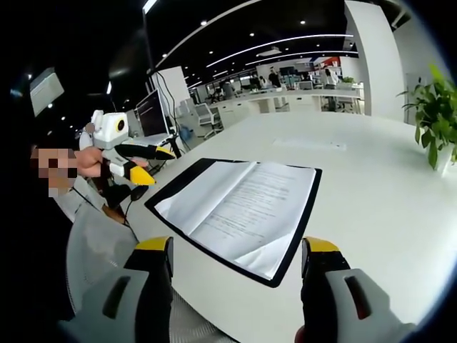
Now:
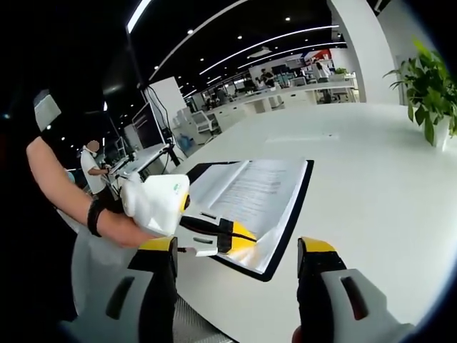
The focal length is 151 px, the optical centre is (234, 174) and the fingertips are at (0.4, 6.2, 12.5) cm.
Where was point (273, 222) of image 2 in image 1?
[282, 228]
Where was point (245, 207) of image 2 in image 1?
[253, 210]
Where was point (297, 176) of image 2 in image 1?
[306, 185]
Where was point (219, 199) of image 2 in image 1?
[225, 199]
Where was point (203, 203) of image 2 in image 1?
[207, 201]
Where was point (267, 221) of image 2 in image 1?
[277, 227]
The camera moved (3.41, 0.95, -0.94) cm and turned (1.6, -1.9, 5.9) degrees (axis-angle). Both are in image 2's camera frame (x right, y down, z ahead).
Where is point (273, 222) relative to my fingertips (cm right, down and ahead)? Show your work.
Same point in image 1: (282, 228)
Lens distortion: too large to triangulate
Estimated depth ≈ 24.6 cm
Right of the camera ≈ 6.7 cm
Down from the camera ≈ 8.3 cm
From the fingertips = (right, down, depth) − fingertips = (6.7, 8.3, 24.6) − (0.4, 6.2, 12.5) = (6.3, 2.1, 12.1) cm
Between the fingers? no
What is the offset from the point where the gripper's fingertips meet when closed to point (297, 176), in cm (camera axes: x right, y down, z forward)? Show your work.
Same point in image 1: (306, 185)
Lens distortion: too large to triangulate
Estimated depth ≈ 32.9 cm
Right of the camera ≈ 14.6 cm
Down from the camera ≈ 0.5 cm
From the fingertips = (right, down, depth) − fingertips = (14.6, 0.5, 32.9) − (0.4, 6.2, 12.5) = (14.2, -5.7, 20.4) cm
Between the fingers? no
